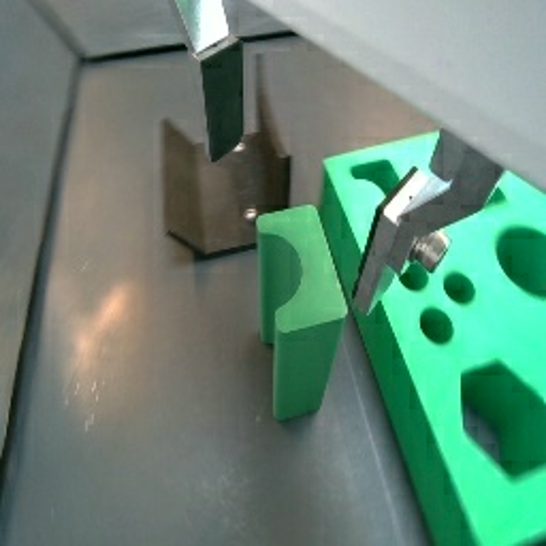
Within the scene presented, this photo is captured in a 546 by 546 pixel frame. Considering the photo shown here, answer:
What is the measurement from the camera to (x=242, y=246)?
12.02 inches

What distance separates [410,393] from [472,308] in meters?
0.065

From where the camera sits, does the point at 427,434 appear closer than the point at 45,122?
Yes

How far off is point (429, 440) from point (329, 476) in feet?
0.223

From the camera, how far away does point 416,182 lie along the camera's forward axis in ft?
0.329

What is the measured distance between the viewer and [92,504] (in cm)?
21.7

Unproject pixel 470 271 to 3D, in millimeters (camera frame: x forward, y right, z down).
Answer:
(237, 145, -2)

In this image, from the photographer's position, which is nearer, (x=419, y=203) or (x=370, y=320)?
(x=419, y=203)

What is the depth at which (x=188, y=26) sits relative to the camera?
12.6 centimetres

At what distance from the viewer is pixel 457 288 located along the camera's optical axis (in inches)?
9.60

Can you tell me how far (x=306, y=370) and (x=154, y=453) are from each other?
0.392ft

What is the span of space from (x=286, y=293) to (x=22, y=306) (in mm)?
219

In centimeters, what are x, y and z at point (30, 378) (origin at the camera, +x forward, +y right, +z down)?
(25.5, -18.2, 6.0)

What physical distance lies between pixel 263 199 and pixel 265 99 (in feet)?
0.232

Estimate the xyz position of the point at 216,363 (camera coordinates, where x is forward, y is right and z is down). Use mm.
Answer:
(261, -39, 52)

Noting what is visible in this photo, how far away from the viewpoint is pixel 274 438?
0.772 feet

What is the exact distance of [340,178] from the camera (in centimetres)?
28.0

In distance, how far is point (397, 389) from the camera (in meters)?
0.221

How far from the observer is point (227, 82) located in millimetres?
145

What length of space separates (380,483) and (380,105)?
0.330 m

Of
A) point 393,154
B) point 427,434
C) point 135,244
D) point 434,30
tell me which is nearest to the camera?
point 434,30

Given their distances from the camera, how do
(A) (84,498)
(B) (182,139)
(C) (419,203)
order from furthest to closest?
(B) (182,139)
(A) (84,498)
(C) (419,203)
